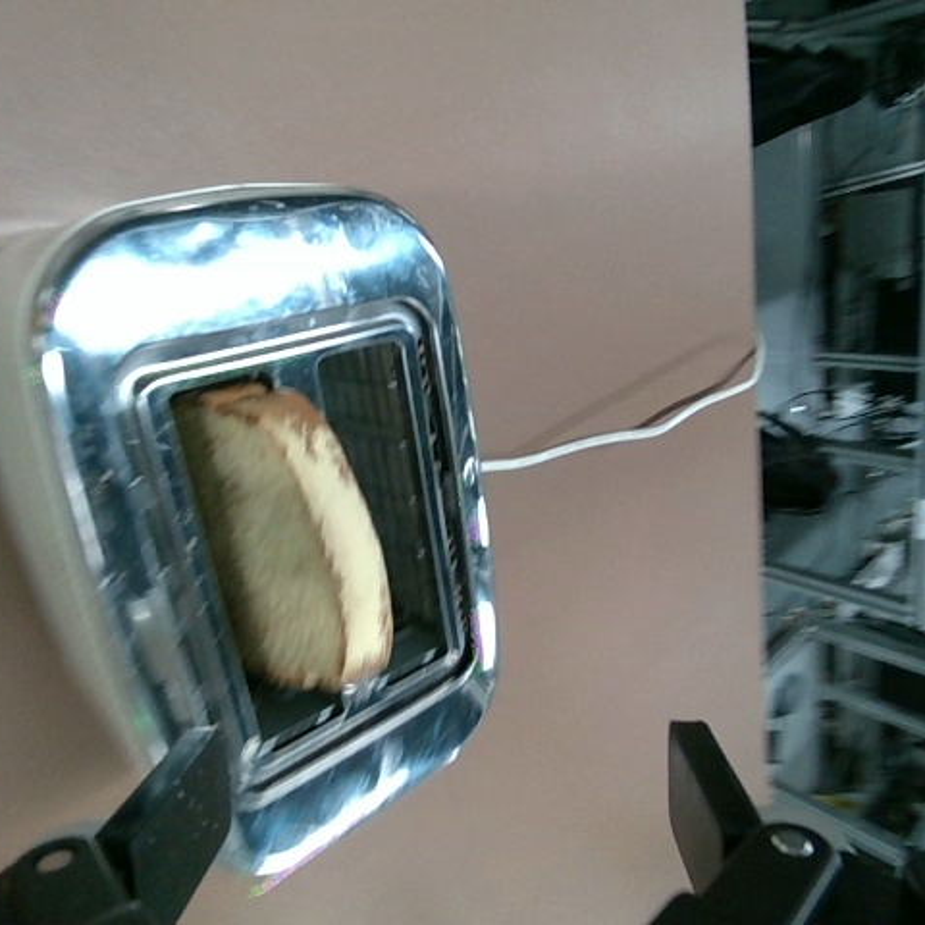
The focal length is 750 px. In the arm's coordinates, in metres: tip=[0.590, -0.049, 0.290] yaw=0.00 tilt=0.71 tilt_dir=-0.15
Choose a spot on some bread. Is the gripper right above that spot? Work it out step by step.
Bread: at (295, 550)
Where the gripper would land: (218, 575)
Gap right in the picture ≈ 0.010 m
Gap up in the picture ≈ 0.018 m
Picture right, in the arm's axes = (cos(yaw), sin(yaw)) = (cos(0.00), sin(0.00)) = (1.000, 0.000)
Picture up, in the arm's axes = (-sin(yaw), cos(yaw)) = (0.000, 1.000)
Move = gap right × picture right + gap up × picture up = 0.010 × (1.000, 0.000) + 0.018 × (0.000, 1.000) = (0.010, 0.018) m
Goal = tip + move = (0.590, -0.049) + (0.010, 0.018) = (0.600, -0.031) m
Distance to move = √(0.010² + 0.018²) = 0.021 m
Lined up (within 0.02 m)? 0.021 ≥ 0.02, so no
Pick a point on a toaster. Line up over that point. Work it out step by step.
Toaster: at (309, 290)
Where the gripper would land: (218, 575)
Gap right in the picture ≈ 0.031 m
Gap up in the picture ≈ 0.099 m
Picture right, in the arm's axes = (cos(yaw), sin(yaw)) = (cos(0.00), sin(0.00)) = (1.000, 0.000)
Picture up, in the arm's axes = (-sin(yaw), cos(yaw)) = (0.000, 1.000)
Move = gap right × picture right + gap up × picture up = 0.031 × (1.000, 0.000) + 0.099 × (0.000, 1.000) = (0.031, 0.099) m
Goal = tip + move = (0.590, -0.049) + (0.031, 0.099) = (0.621, 0.050) m
Distance to move = √(0.031² + 0.099²) = 0.104 m
Lined up already (within 0.02 m)? 0.104 ≥ 0.02, so no
